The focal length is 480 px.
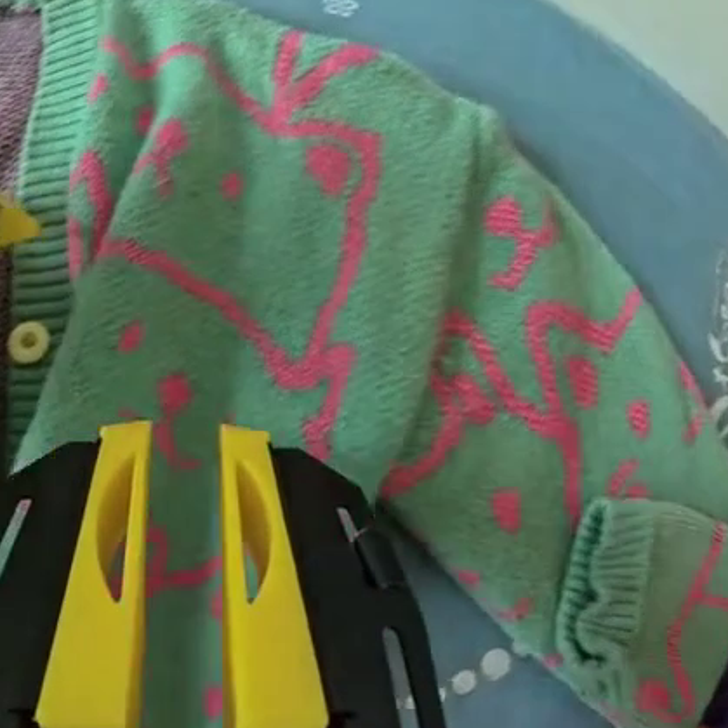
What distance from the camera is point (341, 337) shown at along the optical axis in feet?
0.73

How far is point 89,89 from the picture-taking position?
22.2 cm

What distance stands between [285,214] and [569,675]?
0.29 m

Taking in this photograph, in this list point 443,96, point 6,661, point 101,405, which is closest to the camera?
point 6,661

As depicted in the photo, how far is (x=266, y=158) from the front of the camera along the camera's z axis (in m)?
0.23

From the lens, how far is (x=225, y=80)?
9.35 inches

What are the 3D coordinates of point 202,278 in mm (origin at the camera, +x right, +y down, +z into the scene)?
(-72, -40, 214)

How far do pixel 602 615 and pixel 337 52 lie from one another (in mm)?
326

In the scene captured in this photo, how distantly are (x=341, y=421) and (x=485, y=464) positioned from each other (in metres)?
0.08

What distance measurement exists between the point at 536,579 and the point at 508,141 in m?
0.23

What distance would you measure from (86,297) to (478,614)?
0.26 metres

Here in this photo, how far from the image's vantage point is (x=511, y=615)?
24.1cm

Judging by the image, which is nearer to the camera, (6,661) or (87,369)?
(6,661)

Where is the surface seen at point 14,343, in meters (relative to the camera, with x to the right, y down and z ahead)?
(-0.172, -0.016, 0.201)

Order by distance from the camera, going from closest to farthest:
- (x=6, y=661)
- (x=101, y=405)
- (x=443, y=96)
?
(x=6, y=661) → (x=101, y=405) → (x=443, y=96)

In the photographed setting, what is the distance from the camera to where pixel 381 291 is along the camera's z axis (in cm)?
22.8

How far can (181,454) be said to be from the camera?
0.649 feet

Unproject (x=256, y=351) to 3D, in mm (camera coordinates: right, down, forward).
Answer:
(-48, -6, 217)

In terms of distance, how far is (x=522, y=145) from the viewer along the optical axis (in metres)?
0.31

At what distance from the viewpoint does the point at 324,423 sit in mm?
214

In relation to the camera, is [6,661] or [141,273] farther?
[141,273]

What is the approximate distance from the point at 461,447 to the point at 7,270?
24.9 cm

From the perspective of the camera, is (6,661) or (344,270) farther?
(344,270)
